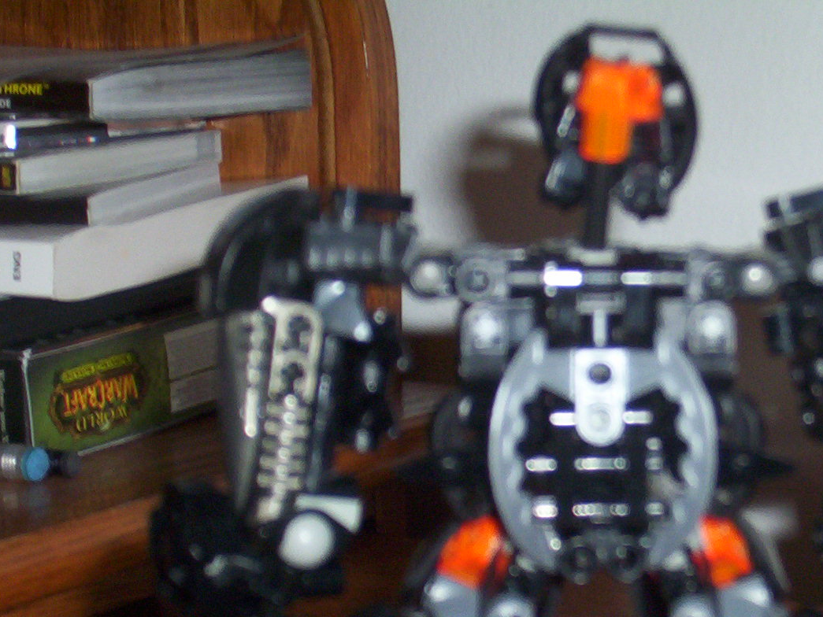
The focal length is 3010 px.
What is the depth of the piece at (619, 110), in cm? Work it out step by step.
Edge pixels: (618, 60), (618, 164)
True size ≈ 1.9 cm
Apparent size = 164 - 60 = 104 px
Distance = focal length · true size / apparent size = 3010 · 1.9 / 104 = 55.0 cm
